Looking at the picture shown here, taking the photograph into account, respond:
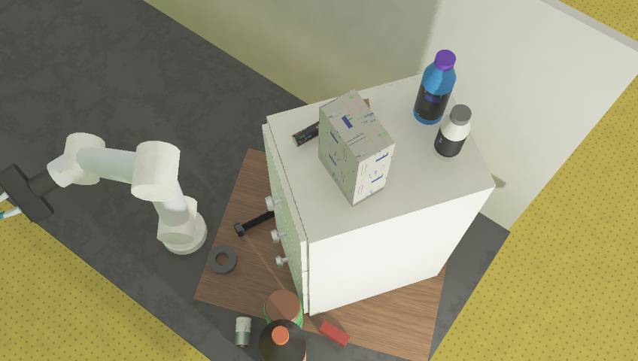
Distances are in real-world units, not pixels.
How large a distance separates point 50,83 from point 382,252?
107.2 cm

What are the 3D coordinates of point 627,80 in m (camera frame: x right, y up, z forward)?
(0.566, 0.184, 1.151)

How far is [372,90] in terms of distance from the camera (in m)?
1.081

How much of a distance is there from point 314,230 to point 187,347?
152.7 cm

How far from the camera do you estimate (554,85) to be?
50.32 inches

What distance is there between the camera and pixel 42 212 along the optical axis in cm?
140.9

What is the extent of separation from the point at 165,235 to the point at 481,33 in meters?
0.804

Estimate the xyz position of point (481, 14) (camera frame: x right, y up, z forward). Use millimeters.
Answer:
(323, 331, 1251)

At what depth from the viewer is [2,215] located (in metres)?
1.398

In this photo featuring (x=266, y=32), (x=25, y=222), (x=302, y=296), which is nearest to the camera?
(x=302, y=296)

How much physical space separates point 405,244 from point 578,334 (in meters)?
1.531

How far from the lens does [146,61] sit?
1715 millimetres

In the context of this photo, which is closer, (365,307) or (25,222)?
(365,307)

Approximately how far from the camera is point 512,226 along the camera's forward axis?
99.66 inches

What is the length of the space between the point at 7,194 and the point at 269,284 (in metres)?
0.617

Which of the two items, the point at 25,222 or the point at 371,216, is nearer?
the point at 371,216

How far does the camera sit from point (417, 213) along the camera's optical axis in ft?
3.294

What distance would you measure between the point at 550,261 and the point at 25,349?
79.66 inches

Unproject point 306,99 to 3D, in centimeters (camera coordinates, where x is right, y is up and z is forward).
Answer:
(-4.0, 26.1, 202.3)

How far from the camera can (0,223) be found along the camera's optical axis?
2512mm

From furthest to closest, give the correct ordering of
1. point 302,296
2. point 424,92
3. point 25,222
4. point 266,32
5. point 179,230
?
point 25,222 > point 266,32 > point 179,230 > point 302,296 > point 424,92

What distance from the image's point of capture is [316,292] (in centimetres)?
125.2

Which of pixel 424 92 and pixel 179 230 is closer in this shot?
pixel 424 92
